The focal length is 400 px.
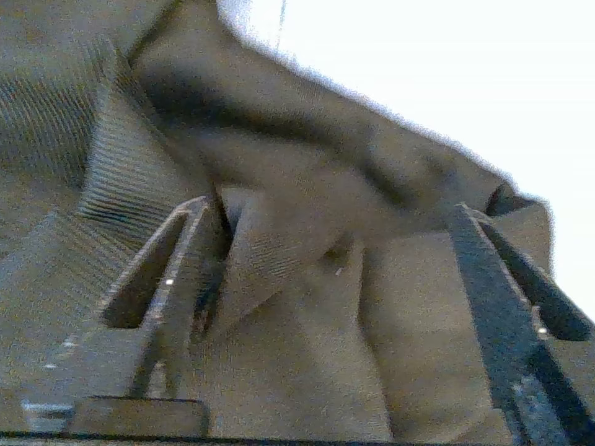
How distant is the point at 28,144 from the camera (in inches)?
5.50

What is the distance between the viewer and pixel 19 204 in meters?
0.140

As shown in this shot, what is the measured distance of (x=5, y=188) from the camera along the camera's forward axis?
140 mm

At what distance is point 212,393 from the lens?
138 millimetres

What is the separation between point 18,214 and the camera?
0.140 m
